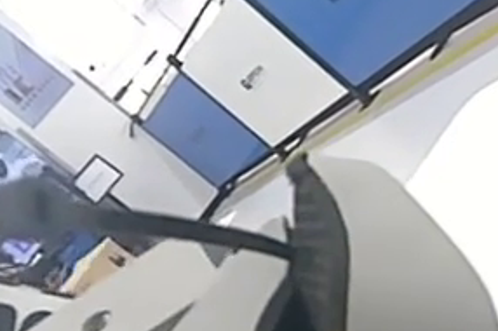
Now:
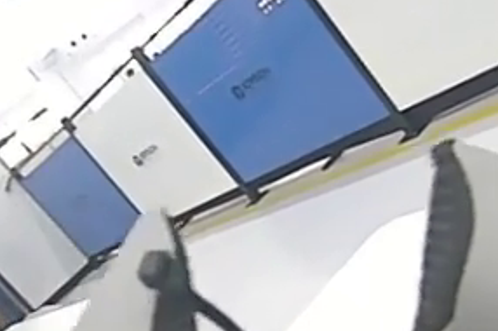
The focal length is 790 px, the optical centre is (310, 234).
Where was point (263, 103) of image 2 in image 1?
[361, 1]
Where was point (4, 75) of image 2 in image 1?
[112, 26]
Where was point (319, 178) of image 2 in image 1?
[429, 68]
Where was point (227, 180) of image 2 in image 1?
[336, 87]
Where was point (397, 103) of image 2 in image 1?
out of view
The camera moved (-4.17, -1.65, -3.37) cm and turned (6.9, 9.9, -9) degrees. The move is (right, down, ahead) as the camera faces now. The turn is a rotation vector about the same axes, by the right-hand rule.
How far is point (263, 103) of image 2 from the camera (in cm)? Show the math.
In image 1: (361, 1)
Lens distortion: small
Without the rotation = (361, 1) rotated by (-6.9, -9.9, 9) degrees = (253, 101)
Parallax in x = 253 - 263 = -10 px
Pixels from centre = 253 - 310 = -57 px
Depth = (focal length * move right - pixels from centre * move ahead) / parallax = (790 * (-4.17) - (-57) * (-3.37)) / (-10) = (-3294.3 - 192.09) / (-10) = -3486.39 / (-10) = 348.6 cm
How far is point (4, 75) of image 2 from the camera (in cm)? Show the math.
In image 1: (112, 26)
Lens distortion: small
Without the rotation = (112, 26) rotated by (-6.9, -9.9, 9) degrees = (-4, 76)
Parallax in x = -4 - 4 = -8 px, too small to triangulate
Estimated depth ~ 678.0 cm
